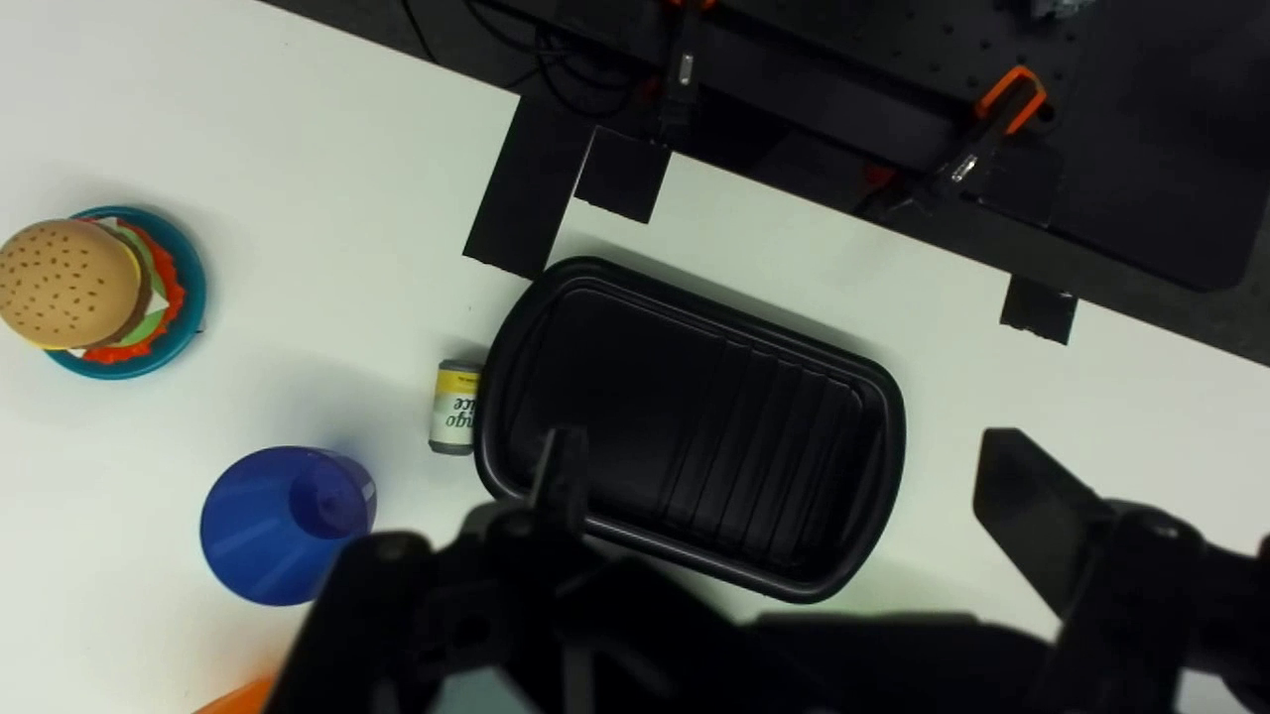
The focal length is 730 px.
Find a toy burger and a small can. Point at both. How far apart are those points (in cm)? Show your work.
Toy burger: at (74, 286), depth ≈ 36.8 cm
Small can: at (456, 407), depth ≈ 42.9 cm
Offset in the image plane ≈ 19.0 cm
Depth offset = 42.9 - 36.8 = 6.1 cm
Total distance = √(offset in the image plane² + depth offset²) = √(19.0² + 6.1²) = 20.0 cm
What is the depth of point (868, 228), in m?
0.475
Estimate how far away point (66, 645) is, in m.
0.429
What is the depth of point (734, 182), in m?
0.468
